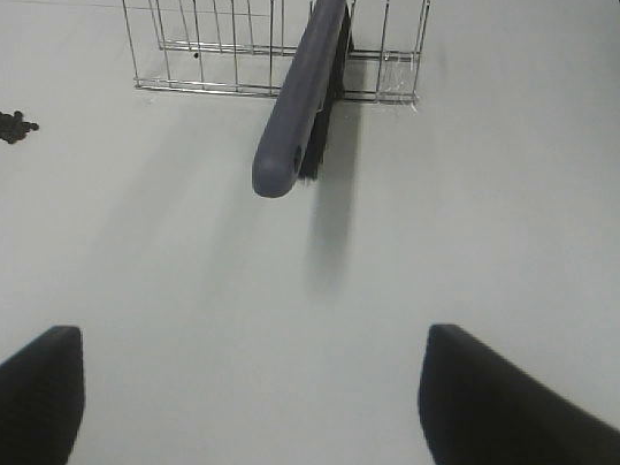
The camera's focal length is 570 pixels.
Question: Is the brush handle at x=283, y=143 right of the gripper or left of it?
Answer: Right

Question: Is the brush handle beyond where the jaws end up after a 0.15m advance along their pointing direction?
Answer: Yes

